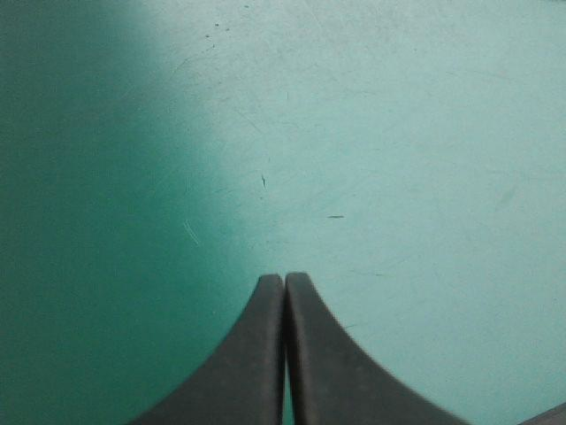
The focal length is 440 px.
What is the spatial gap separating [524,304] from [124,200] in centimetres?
21.3

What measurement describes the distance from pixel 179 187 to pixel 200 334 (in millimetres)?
82

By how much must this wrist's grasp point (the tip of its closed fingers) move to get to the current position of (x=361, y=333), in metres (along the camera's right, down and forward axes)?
(0.037, 0.036, 0.089)

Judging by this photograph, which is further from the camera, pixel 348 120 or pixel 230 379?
pixel 348 120

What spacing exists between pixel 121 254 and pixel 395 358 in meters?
0.15

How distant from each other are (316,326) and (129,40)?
0.893ft

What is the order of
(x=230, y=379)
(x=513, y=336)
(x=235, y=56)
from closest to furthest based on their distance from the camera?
(x=230, y=379) < (x=513, y=336) < (x=235, y=56)

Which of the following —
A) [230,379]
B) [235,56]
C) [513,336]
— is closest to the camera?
[230,379]

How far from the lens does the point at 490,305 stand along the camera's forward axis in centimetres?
20.9

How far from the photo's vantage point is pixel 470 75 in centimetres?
26.5

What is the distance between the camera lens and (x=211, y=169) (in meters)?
0.25

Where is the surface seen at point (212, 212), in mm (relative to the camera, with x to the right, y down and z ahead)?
(-37, 12, 242)

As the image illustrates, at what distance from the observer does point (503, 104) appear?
0.26 metres

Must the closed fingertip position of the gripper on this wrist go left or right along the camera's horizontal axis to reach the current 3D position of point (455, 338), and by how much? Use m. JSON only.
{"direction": "right", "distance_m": 0.079}

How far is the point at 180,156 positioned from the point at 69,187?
0.217 feet

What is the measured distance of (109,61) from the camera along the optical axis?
0.29 metres

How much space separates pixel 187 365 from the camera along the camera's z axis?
20.9 centimetres

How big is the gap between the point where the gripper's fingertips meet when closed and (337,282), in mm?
104

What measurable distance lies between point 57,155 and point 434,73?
0.23 meters

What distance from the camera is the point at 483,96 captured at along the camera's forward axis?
258mm

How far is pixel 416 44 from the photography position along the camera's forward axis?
27.9 cm

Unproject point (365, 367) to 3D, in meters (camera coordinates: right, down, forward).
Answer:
(0.014, 0.029, 0.073)

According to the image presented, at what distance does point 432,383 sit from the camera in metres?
0.20

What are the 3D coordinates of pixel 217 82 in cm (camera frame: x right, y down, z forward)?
(-4.0, -6.9, 27.9)

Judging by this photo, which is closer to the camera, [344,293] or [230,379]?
[230,379]

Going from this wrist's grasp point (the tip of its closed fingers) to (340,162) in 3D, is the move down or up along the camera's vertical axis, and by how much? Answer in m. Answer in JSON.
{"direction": "up", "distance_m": 0.048}

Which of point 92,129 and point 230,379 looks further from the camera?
point 92,129
